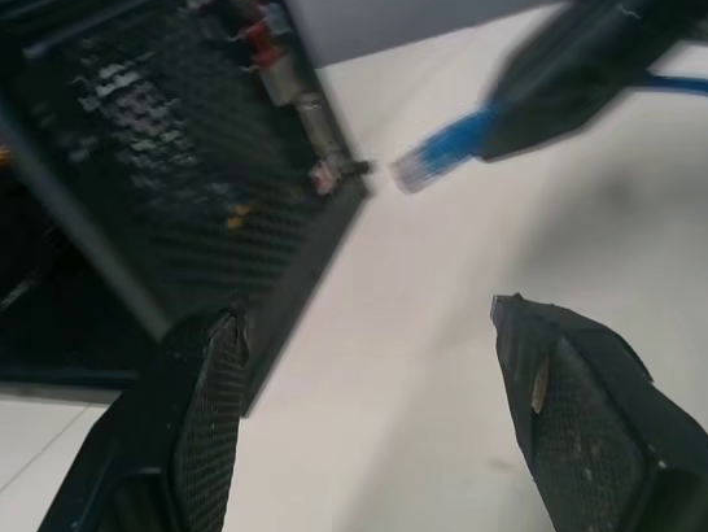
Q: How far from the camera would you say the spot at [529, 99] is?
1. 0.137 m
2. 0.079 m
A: 1.
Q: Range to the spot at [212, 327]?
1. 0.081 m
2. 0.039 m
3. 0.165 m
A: 1.
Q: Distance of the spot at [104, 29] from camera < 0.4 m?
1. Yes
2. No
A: 1.
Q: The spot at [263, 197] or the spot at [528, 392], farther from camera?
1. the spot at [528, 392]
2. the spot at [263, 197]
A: 2.
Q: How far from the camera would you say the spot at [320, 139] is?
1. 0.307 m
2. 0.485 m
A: 1.
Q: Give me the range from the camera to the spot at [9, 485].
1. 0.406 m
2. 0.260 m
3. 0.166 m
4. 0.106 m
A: 2.
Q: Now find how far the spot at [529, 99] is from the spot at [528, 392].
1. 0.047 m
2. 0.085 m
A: 2.
